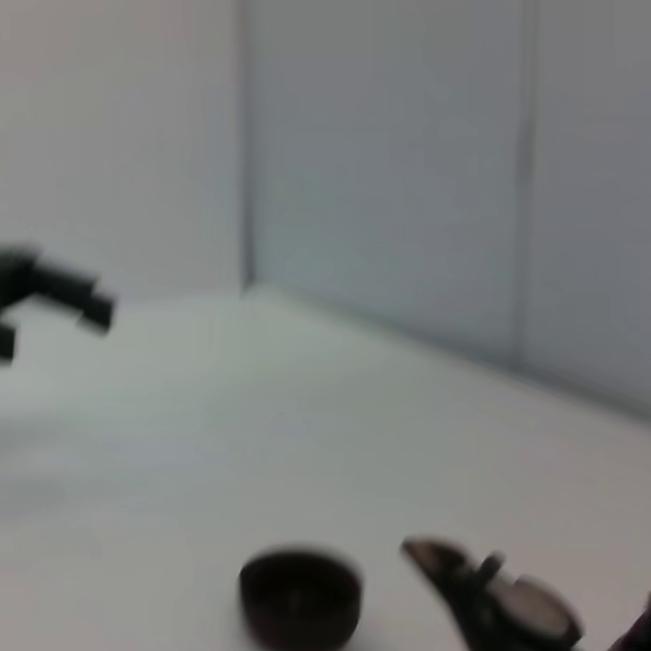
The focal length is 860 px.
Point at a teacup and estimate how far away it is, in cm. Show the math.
Location: (301, 603)
Opposite edges: (241, 603), (361, 603)
Span in pixels = 361 - 241 = 120 px
Actual span ≈ 4.8 cm
Depth = focal length · actual span / span in pixels = 860 · 4.8 / 120 = 34.4 cm
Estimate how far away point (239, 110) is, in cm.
94.8
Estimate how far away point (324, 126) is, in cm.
84.9
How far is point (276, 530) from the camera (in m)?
0.447
